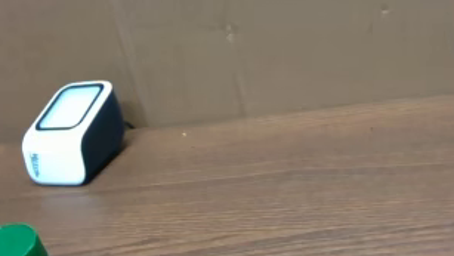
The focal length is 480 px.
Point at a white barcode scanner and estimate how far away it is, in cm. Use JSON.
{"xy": [71, 142], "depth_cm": 55.2}
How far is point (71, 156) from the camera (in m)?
0.554
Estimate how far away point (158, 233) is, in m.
0.452
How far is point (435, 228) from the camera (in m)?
0.381
